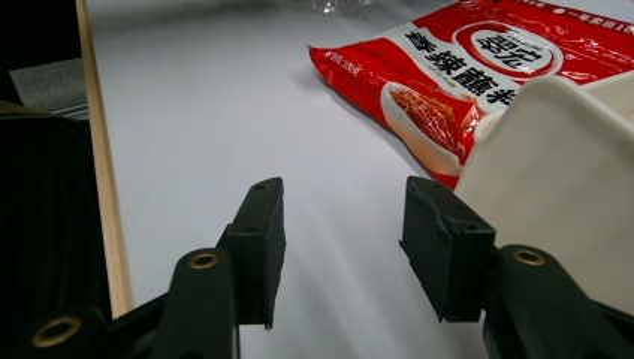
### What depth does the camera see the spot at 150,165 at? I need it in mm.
approximately 197 mm

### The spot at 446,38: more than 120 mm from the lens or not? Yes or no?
yes

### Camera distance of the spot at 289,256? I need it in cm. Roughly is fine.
approximately 16 cm

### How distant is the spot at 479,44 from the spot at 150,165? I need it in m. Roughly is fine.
approximately 0.26 m

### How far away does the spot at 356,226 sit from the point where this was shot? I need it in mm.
approximately 170 mm

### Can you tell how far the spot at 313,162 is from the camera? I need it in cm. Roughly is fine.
approximately 20 cm

